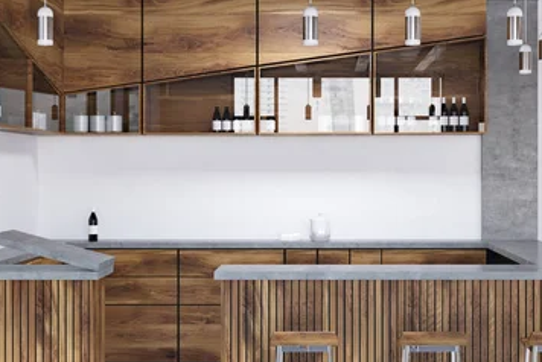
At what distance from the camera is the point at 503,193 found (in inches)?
256

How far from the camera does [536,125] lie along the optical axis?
21.1 feet

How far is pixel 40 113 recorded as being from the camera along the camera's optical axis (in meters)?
6.11

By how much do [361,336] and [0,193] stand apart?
3109 mm

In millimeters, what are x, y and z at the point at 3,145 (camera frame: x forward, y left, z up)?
(6127, 1991, 266)

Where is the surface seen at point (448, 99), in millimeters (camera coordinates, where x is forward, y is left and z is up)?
(6446, -1453, 668)

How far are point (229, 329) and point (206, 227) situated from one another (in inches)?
98.6

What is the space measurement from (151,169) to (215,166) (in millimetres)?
545

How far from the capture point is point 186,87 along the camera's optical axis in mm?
6596

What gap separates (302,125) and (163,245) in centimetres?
147

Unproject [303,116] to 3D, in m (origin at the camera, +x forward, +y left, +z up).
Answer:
(6.48, -0.27, 0.53)

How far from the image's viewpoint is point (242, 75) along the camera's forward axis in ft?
21.5

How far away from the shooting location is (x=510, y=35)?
14.4ft

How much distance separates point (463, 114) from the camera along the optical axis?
21.1 ft

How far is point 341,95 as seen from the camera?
6.46 meters

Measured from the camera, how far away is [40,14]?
172 inches

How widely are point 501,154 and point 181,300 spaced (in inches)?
113

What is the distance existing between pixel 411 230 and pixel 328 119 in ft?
3.95
